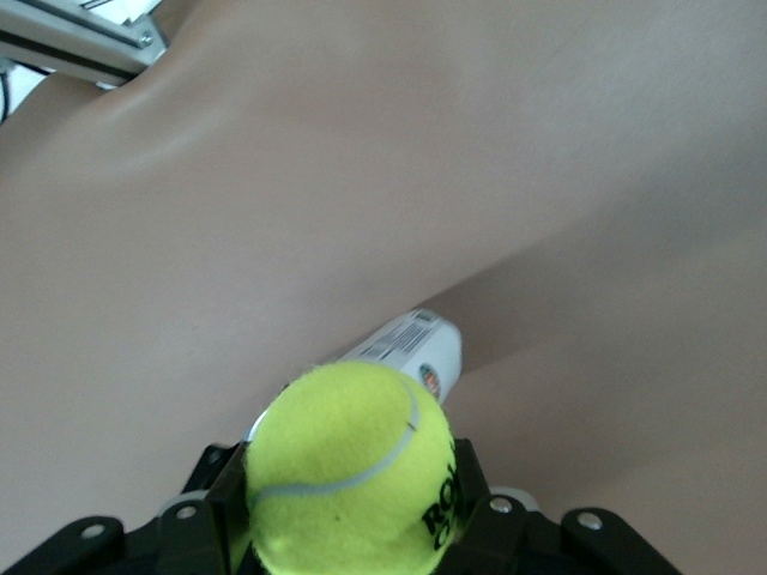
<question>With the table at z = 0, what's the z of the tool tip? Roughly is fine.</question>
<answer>The drop is 252 mm.</answer>
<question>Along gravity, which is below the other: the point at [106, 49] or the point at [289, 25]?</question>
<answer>It's the point at [289, 25].</answer>
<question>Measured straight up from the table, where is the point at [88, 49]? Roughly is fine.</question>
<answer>It's 58 mm up.</answer>
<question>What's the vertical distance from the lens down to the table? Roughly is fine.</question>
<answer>The camera is at 394 mm.</answer>
